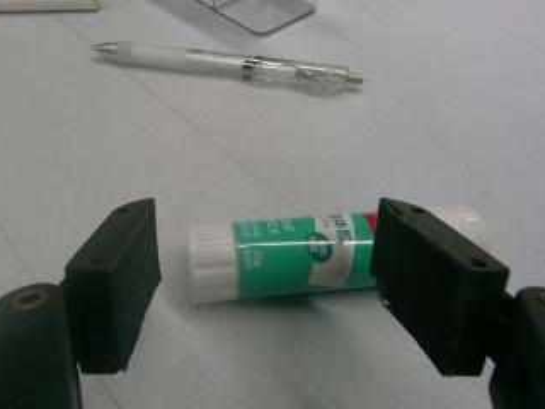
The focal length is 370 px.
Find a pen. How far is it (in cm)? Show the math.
Position in the image: (230, 65)
Endpoints: (94, 49), (362, 84)
Size in pixels = √((362 - 94)² + (84 - 49)²) = 270 px
Real size ≈ 14.8 cm
Depth = focal length · real size / size in pixels = 370 · 14.8 / 270 = 20.3 cm
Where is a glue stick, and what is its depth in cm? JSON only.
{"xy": [315, 254], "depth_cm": 11.4}
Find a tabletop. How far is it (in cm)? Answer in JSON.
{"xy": [0, 128], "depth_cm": 17.4}
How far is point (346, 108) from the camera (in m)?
0.192
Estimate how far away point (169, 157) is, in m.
0.167
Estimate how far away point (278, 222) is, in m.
0.121
